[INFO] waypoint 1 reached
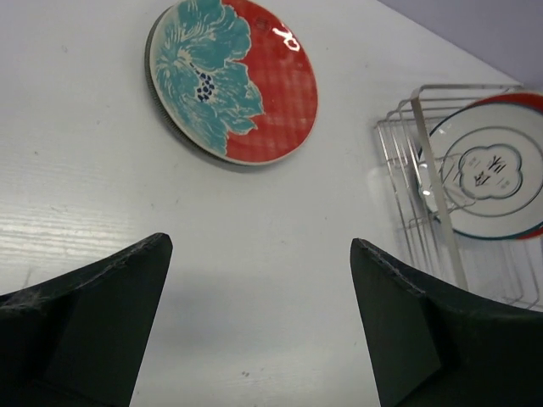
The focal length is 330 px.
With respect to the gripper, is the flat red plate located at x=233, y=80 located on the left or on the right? Left.
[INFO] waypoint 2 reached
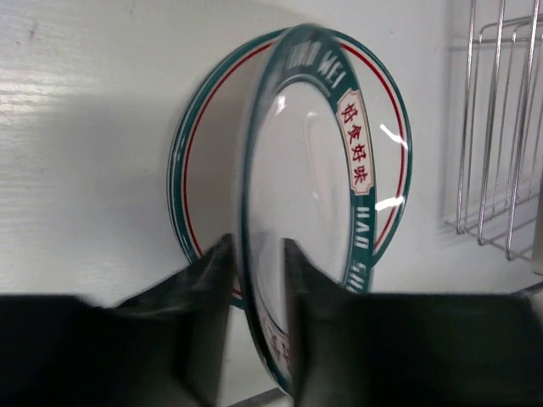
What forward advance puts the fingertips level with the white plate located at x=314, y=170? 100 mm.
